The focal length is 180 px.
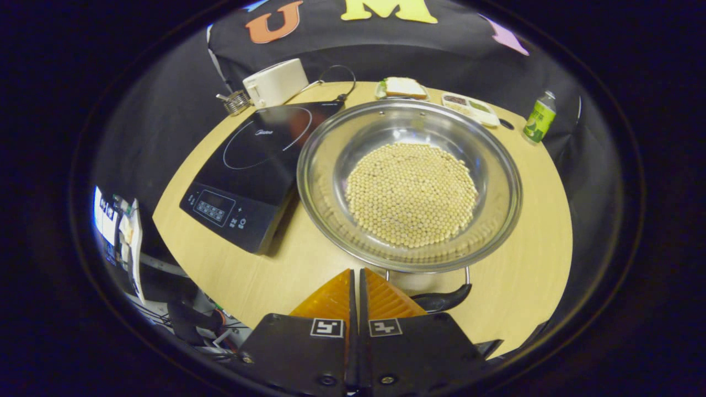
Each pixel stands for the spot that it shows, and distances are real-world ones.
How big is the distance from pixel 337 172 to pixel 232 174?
18.0cm

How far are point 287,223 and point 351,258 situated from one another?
110 millimetres

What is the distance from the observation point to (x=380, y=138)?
0.887ft

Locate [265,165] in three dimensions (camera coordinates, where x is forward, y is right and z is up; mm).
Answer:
(245, -137, 65)

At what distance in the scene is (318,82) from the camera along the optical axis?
1.764 ft

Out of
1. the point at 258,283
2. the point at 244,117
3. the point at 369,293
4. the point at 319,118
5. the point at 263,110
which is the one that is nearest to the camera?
the point at 369,293

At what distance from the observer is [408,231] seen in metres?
0.206

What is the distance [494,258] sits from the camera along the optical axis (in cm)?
17.6

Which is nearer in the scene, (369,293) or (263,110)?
(369,293)

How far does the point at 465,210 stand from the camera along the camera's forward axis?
0.206m

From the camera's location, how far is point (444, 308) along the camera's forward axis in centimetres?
11.5

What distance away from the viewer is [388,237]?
0.205 m

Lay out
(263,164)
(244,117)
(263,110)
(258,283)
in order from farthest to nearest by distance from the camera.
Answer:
(244,117) > (263,110) > (263,164) > (258,283)

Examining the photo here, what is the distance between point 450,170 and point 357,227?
0.172m

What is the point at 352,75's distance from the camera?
0.526m

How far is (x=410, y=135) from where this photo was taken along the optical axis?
0.267 m

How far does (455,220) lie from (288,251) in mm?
227

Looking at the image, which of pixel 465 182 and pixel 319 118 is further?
pixel 319 118

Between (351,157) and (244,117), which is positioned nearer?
(351,157)

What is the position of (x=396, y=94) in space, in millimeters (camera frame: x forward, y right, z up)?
(372, 110, 320)

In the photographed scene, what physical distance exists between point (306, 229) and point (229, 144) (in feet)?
0.916

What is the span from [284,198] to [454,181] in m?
0.239

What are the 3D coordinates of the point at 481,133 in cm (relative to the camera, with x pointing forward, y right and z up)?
(20.3, 19.6, 12.1)
